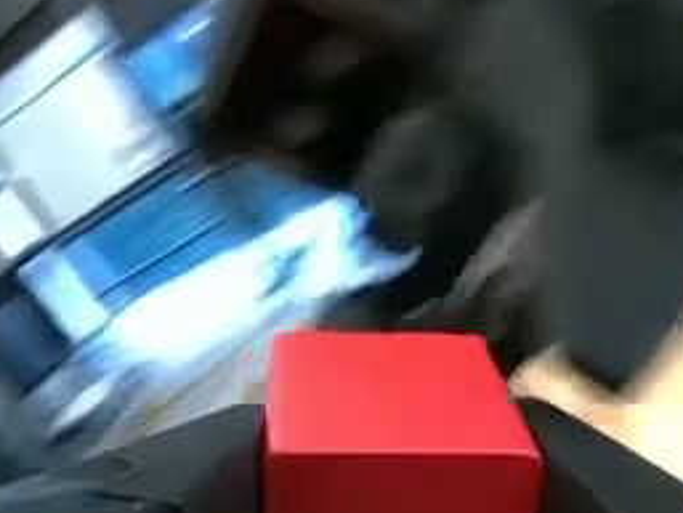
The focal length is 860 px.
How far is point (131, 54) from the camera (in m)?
4.476
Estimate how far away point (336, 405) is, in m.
0.097
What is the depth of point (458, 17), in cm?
18.6
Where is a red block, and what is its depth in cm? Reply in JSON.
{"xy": [405, 461], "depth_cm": 8.8}
